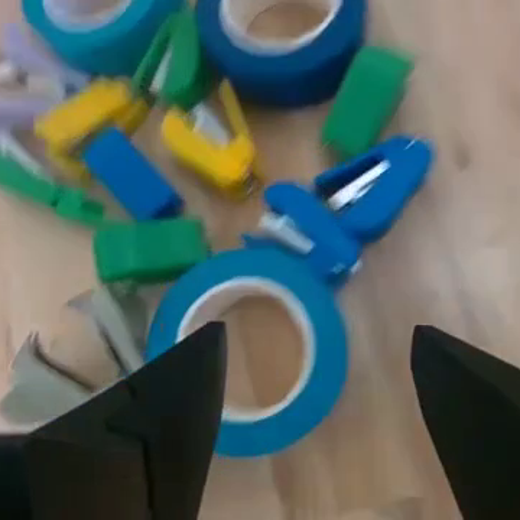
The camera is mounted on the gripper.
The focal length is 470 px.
Suppose someone rolled the blue staple remover at (341, 202) directly at the yellow staple remover at (211, 145). Would it head toward the right or left of the photo?
left

Suppose a light puff of air blows the blue staple remover at (341, 202) slightly toward the camera's right. Do the blue staple remover at (341, 202) and the blue blocky stapler end up further apart or closer together?
further apart

Would shifting the blue blocky stapler a little to the left in the picture bring it closer to the yellow staple remover at (211, 145) there?
no

